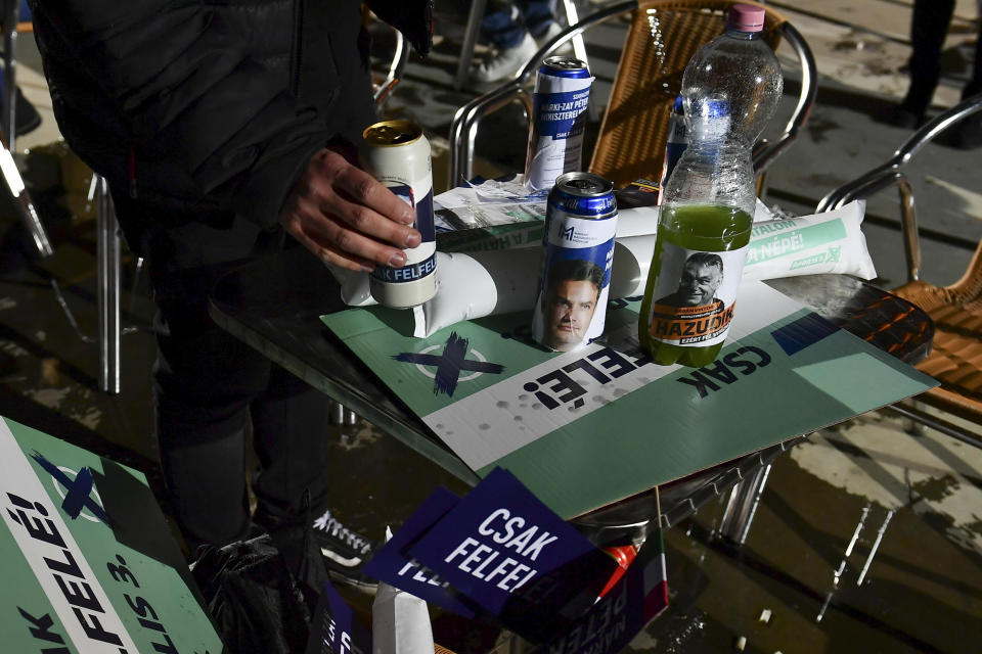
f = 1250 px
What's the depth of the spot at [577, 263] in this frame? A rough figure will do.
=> Roughly 116 cm from the viewpoint.
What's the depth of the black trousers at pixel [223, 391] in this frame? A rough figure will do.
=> Roughly 150 cm from the viewpoint.
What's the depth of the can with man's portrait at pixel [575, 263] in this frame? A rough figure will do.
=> Roughly 116 cm from the viewpoint.
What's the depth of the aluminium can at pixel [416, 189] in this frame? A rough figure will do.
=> Roughly 114 cm from the viewpoint.
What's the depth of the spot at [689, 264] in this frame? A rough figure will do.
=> Roughly 114 cm from the viewpoint.
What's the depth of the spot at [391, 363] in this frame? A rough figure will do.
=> Roughly 118 cm from the viewpoint.
